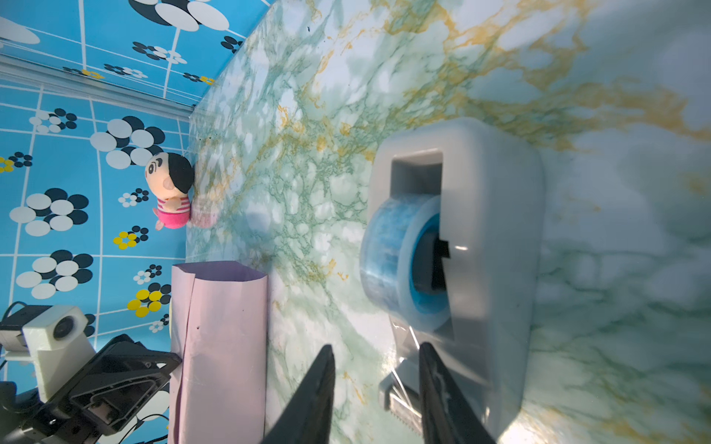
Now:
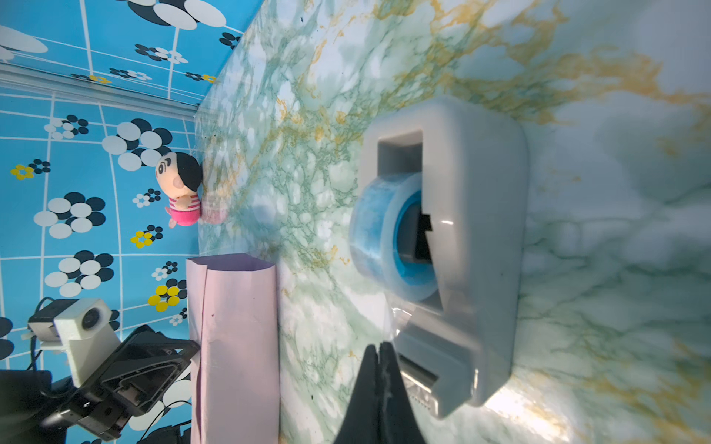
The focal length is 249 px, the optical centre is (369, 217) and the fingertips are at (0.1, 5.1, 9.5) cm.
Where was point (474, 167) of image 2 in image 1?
[495, 193]
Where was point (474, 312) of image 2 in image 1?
[487, 344]
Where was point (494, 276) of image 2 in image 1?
[509, 308]
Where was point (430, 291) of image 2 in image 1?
[443, 320]
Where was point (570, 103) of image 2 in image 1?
[590, 131]
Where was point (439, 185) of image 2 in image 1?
[459, 210]
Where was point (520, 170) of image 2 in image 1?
[537, 196]
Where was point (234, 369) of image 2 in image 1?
[217, 386]
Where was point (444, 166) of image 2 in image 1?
[465, 191]
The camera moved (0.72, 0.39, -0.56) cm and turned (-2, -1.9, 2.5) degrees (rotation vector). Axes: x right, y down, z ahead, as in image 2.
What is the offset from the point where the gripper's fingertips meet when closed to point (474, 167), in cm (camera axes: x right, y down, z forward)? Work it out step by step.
Same point in image 1: (495, 193)
Lens distortion: small
Without the rotation = (495, 193) rotated by (2, 1.9, -2.5) degrees = (505, 178)
Shift in x = 505 − 474 = 31 px
Pixels from centre = 505 − 369 = 136 px
Depth = (focal length × move right − pixels from centre × move ahead) / shift = (249 × 0.72 − 136 × (-0.56)) / 31 = (179.28 − (-76.16)) / 31 = 255.44 / 31 = 8.2 cm
Right of the camera = (x − centre x) × depth / focal length = (474 − 369) × 8.2 / 249 = 3.5 cm
Down from the camera = (y − centre y) × depth / focal length = (167 − 217) × 8.2 / 249 = -1.6 cm
From the fingertips = (right, down, depth) − fingertips = (3.5, -1.6, 8.2) − (0.1, 5.1, 9.5) = (3.4, -6.7, -1.3) cm
Is that point where the fingertips would close? no
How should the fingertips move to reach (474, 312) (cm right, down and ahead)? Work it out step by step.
Same point in image 1: (487, 344)
Lens distortion: small
Without the rotation = (487, 344) rotated by (2, 1.9, -2.5) degrees = (500, 330)
Shift in x = 500 − 474 = 26 px
Pixels from centre = 500 − 369 = 131 px
Depth = (focal length × move right − pixels from centre × move ahead) / shift = (249 × 0.72 − 131 × (-0.56)) / 26 = (179.28 − (-73.36)) / 26 = 252.64 / 26 = 9.7 cm
Right of the camera ≈ 4.1 cm
Down from the camera ≈ 3.5 cm
From the fingertips = (right, down, depth) − fingertips = (4.1, 3.5, 9.7) − (0.1, 5.1, 9.5) = (4.0, -1.6, 0.2) cm
Is that point where the fingertips would close? maybe
